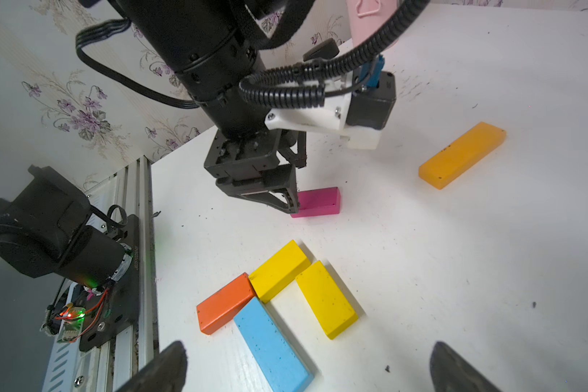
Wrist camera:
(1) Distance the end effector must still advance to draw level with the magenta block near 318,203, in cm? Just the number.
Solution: 19.8
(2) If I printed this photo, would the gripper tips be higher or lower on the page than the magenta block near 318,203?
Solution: Lower
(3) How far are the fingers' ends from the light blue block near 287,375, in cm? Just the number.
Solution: 11.6
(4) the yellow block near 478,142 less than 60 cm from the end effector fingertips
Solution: Yes
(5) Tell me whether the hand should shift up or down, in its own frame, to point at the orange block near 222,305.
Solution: down
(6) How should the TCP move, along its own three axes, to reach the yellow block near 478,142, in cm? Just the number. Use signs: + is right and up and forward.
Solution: (18.5, 3.7, 20.4)
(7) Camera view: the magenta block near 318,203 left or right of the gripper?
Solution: right
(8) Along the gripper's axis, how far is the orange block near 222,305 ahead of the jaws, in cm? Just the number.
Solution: 12.0
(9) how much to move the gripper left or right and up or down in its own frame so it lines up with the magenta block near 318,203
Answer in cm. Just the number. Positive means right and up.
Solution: (1.7, -2.6)
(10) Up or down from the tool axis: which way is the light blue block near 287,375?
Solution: down
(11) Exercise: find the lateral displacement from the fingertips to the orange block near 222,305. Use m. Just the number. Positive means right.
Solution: -0.083
